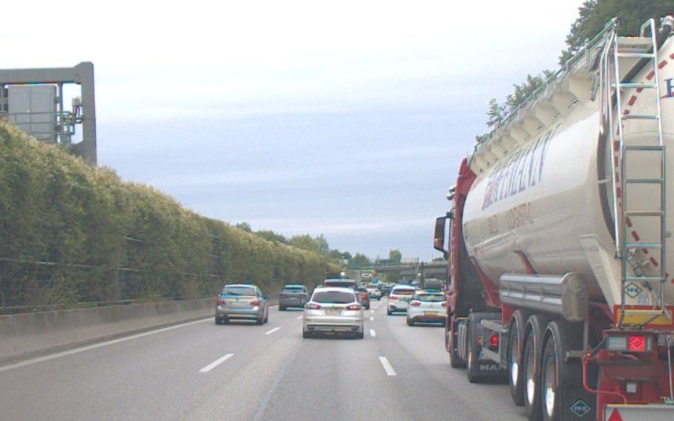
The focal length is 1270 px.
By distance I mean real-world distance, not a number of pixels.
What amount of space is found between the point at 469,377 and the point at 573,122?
9.57 meters

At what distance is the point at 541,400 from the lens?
14.2m

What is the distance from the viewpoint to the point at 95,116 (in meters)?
41.7

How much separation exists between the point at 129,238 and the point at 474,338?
23.3 metres

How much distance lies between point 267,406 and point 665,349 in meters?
7.58

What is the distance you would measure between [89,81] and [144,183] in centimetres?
554

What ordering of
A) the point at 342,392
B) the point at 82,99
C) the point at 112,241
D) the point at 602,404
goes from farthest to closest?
the point at 82,99 > the point at 112,241 > the point at 342,392 > the point at 602,404

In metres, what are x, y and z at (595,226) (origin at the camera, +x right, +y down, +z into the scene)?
(2.38, 0.14, 11.65)

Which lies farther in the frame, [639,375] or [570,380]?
[570,380]

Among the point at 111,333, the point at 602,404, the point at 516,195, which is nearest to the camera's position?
the point at 602,404

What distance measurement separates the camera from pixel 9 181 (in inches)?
1029

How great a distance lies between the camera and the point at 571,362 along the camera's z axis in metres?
12.3

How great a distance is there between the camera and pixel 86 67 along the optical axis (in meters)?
41.8

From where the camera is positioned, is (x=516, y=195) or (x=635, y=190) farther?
(x=516, y=195)

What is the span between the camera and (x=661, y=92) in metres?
9.97

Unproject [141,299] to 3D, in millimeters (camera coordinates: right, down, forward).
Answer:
(-6787, 2954, 43861)

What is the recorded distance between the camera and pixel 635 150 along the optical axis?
10.0 metres

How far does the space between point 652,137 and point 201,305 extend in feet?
155

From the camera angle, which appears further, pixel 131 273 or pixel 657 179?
pixel 131 273

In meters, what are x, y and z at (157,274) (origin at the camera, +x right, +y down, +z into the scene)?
(-6.74, 2.30, 47.73)

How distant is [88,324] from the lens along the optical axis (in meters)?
32.4

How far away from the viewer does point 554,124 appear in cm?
1494

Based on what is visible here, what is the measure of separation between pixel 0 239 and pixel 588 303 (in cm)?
1802
